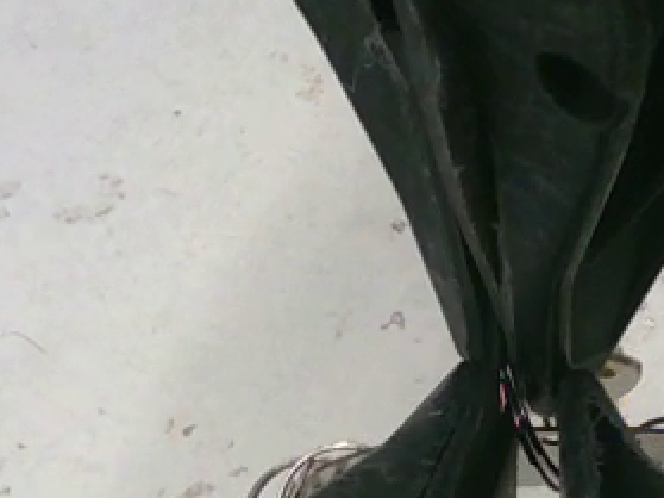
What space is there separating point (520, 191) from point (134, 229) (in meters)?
0.287

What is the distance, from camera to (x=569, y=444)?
0.347 ft

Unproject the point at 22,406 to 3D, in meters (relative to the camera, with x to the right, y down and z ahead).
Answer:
(-0.094, 0.049, 0.350)

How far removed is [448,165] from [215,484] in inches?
8.91

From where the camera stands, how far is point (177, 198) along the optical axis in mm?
385

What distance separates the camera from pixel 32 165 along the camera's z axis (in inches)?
16.14

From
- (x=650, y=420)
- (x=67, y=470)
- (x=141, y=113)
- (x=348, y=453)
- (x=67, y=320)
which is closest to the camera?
(x=650, y=420)

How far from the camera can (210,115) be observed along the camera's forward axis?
1.329ft

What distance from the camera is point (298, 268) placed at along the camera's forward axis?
35.6 centimetres

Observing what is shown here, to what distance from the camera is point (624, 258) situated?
0.420 feet

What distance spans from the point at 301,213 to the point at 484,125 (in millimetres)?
266

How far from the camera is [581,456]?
3.96 inches

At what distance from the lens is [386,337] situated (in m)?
0.333

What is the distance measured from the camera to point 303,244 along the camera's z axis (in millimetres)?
361

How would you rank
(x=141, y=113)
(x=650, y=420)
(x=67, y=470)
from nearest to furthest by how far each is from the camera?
1. (x=650, y=420)
2. (x=67, y=470)
3. (x=141, y=113)

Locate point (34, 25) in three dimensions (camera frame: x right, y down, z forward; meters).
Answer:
(-0.116, -0.090, 0.455)

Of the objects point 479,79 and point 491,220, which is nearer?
point 479,79

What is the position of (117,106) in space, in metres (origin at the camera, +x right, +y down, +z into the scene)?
(-0.078, -0.054, 0.419)

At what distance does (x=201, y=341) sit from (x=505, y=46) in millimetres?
270

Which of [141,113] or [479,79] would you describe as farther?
[141,113]

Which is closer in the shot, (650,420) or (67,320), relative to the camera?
(650,420)

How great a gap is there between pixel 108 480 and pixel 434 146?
0.796ft
